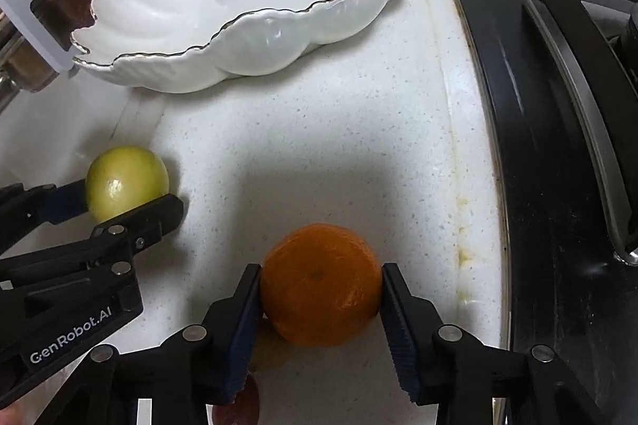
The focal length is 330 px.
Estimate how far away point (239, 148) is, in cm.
17.6
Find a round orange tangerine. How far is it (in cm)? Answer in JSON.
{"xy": [320, 284], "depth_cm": 9.9}
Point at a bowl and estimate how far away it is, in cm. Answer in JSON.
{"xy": [264, 54], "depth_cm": 14.6}
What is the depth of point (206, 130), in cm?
18.9
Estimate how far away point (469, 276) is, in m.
0.121
